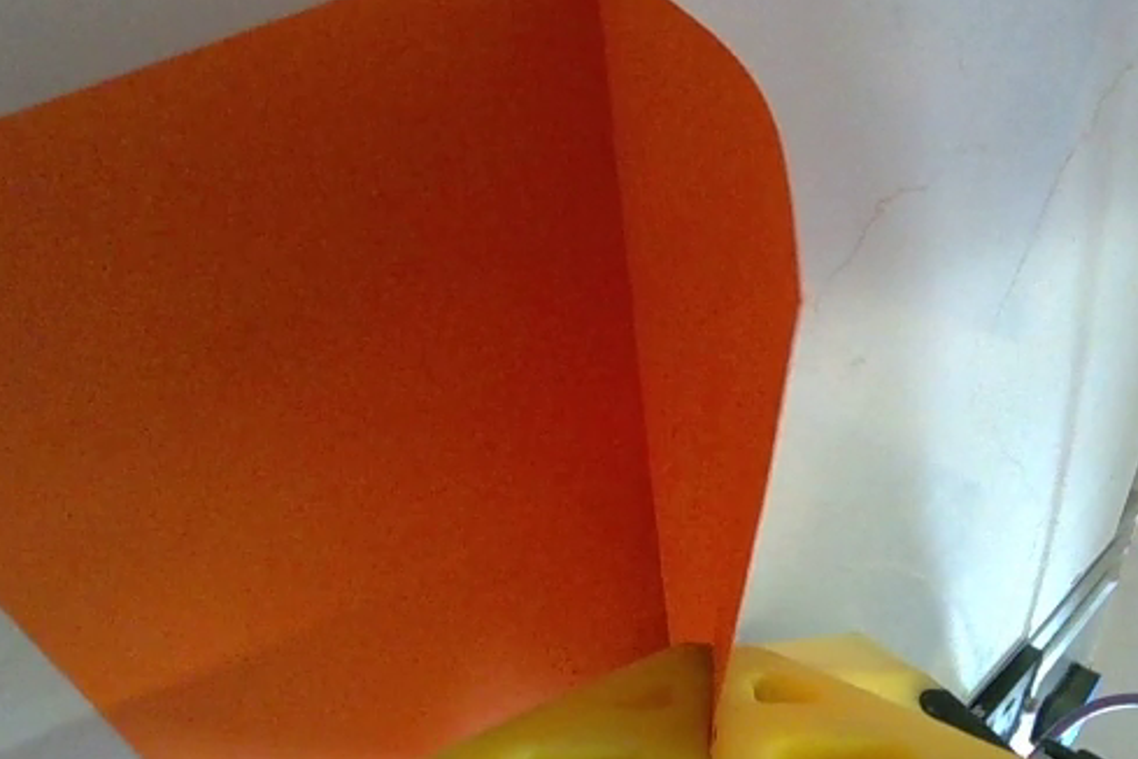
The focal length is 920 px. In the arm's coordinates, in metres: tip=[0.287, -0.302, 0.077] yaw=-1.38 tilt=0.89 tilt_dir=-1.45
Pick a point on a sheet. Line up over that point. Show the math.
Sheet: pixel (373, 355)
Going straight down, the gripper lands at: (379, 480)
Error right in the image: about 0.003 m
Error up in the image: about 0.019 m
Image right, in the arm's axes = (cos(yaw), sin(yaw)) = (cos(-1.38), sin(-1.38)) = (0.190, -0.982)
Image up, in the arm's axes = (-sin(yaw), cos(yaw)) = (0.982, 0.190)
Move = error right * image right + error up * image up = 0.003 * (0.190, -0.982) + 0.019 * (0.982, 0.190) = (0.019, 0.001) m
Goal = tip + move = (0.287, -0.302) + (0.019, 0.001) = (0.306, -0.301) m
Length of the move = sqrt(0.019^2 + 0.001^2) = 0.019 m
Lined up before the move (within 0.02 m)? 0.019 < 0.02, so yes
